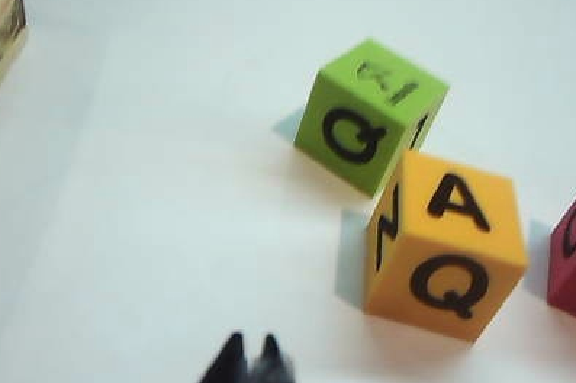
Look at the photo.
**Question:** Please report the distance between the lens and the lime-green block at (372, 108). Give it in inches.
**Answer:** About 12.2 inches.

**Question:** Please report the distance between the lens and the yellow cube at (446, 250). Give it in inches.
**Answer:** About 9.9 inches.

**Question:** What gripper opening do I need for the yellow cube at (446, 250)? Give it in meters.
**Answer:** About 0.071 meters.

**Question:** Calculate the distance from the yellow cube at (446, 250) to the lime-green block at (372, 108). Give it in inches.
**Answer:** About 3.2 inches.

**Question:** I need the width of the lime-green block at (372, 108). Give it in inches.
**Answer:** About 2.5 inches.

